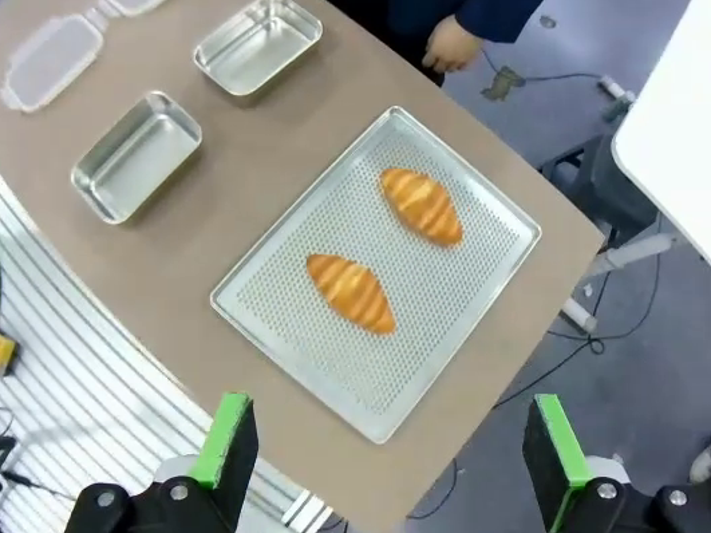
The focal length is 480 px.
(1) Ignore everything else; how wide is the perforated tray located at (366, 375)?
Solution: roughly 41 centimeters
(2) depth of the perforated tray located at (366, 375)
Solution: Around 64 centimeters.
